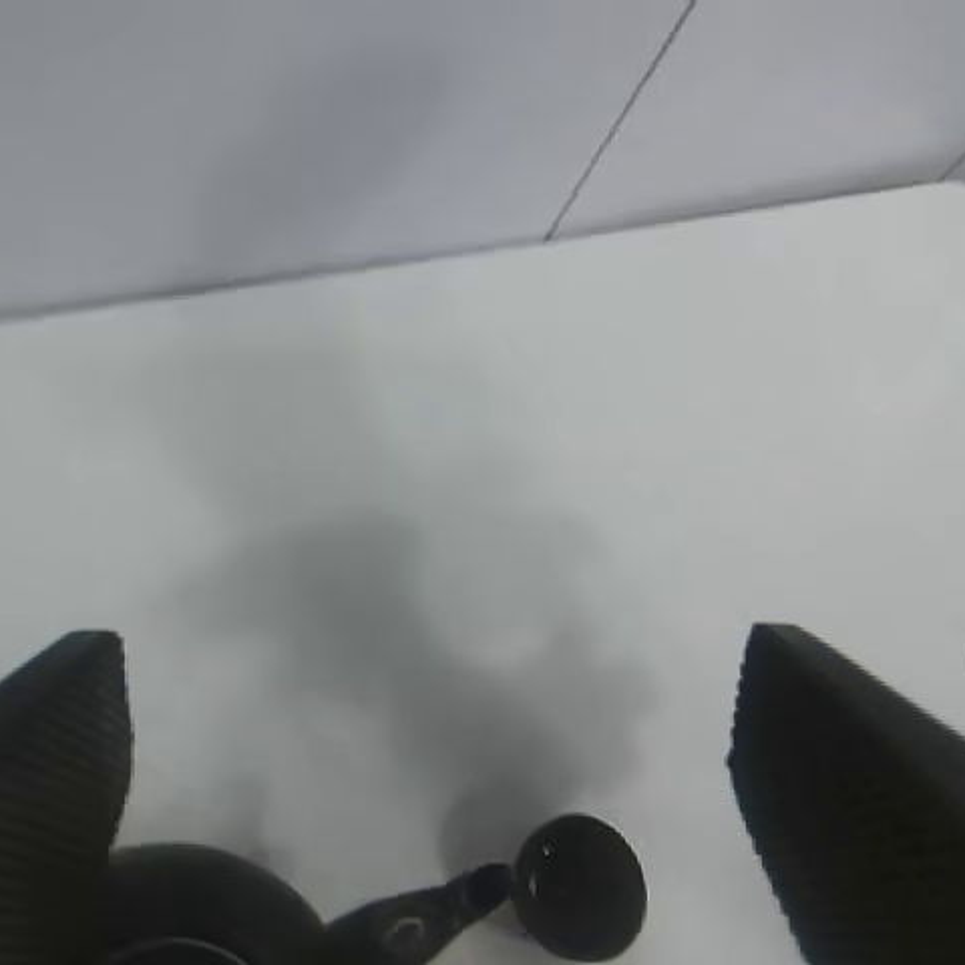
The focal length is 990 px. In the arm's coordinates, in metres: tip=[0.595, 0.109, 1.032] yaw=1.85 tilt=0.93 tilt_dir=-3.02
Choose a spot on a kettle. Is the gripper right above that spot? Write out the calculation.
Kettle: at (189, 905)
Where the gripper would land: (257, 917)
Offset right in the picture ≈ -0.021 m
Offset up in the picture ≈ 0.003 m
Picture right, in the arm's axes = (cos(yaw), sin(yaw)) = (cos(1.85), sin(1.85)) = (-0.276, 0.961)
Picture up, in the arm's axes = (-sin(yaw), cos(yaw)) = (-0.961, -0.276)
Move = offset right · picture right + offset up · picture up = -0.021 · (-0.276, 0.961) + 0.003 · (-0.961, -0.276) = (0.003, -0.021) m
Goal = tip + move = (0.595, 0.109) + (0.003, -0.021) = (0.598, 0.088) m
Length of the move = √(0.003² + (-0.021)²) = 0.021 m
Lined up (within 0.02 m)? 0.021 ≥ 0.02, so no
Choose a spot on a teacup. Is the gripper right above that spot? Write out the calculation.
Teacup: at (582, 885)
Where the gripper would land: (257, 917)
Offset right in the picture ≈ 0.132 m
Offset up in the picture ≈ 0.021 m
Picture right, in the arm's axes = (cos(yaw), sin(yaw)) = (cos(1.85), sin(1.85)) = (-0.276, 0.961)
Picture up, in the arm's axes = (-sin(yaw), cos(yaw)) = (-0.961, -0.276)
Move = offset right · picture right + offset up · picture up = 0.132 · (-0.276, 0.961) + 0.021 · (-0.961, -0.276) = (-0.057, 0.121) m
Goal = tip + move = (0.595, 0.109) + (-0.057, 0.121) = (0.538, 0.230) m
Length of the move = √((-0.057)² + 0.121²) = 0.134 m
Lined up (within 0.02 m)? 0.134 ≥ 0.02, so no
